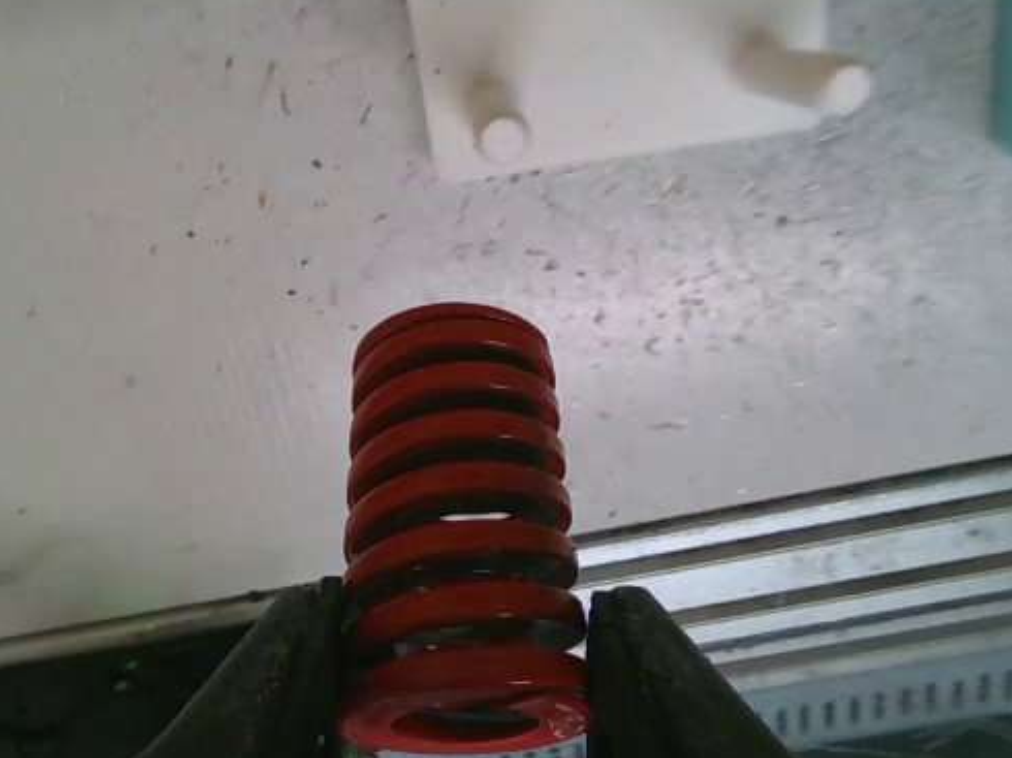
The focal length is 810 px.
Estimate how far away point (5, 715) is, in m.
0.340
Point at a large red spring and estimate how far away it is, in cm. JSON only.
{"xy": [467, 618], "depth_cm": 8.7}
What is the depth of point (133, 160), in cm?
26.0
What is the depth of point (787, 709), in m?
0.346
